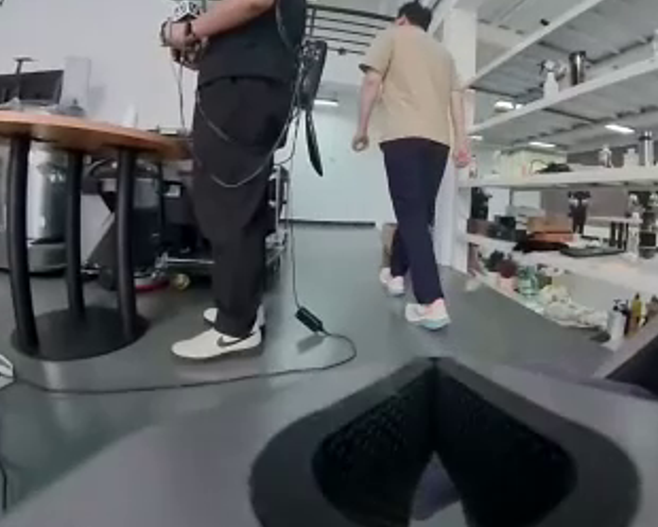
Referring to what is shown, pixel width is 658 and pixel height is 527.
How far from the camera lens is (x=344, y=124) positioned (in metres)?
5.401

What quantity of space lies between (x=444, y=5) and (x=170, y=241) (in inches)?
117.22

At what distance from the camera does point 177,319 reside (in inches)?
58.59

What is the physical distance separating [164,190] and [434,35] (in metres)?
2.822

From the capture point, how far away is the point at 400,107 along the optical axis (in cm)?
144.4

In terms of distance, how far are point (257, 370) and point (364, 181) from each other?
4941mm

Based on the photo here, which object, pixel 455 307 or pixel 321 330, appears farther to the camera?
pixel 455 307

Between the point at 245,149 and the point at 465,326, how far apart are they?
3.851 ft

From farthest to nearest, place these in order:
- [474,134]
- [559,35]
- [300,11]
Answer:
[474,134]
[559,35]
[300,11]

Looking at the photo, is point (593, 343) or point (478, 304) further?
point (478, 304)

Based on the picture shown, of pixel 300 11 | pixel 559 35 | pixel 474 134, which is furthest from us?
pixel 474 134

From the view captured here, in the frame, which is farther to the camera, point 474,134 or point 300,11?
point 474,134

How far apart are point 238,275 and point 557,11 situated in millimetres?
3508

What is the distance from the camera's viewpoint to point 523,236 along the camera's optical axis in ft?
5.772

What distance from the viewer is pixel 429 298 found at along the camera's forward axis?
1.403 metres

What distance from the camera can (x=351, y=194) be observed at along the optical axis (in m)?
5.683

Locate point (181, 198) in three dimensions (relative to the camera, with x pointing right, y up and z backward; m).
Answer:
(-0.803, 0.321, -1.726)

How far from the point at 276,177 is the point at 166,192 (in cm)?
91.4

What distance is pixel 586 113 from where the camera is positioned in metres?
1.304

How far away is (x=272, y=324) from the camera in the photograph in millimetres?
1503

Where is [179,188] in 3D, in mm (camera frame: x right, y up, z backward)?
(-949, 435, -1991)

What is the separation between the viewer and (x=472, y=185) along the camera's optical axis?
2.194 metres

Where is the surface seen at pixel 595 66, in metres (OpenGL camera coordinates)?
(1.686, 1.261, -1.341)
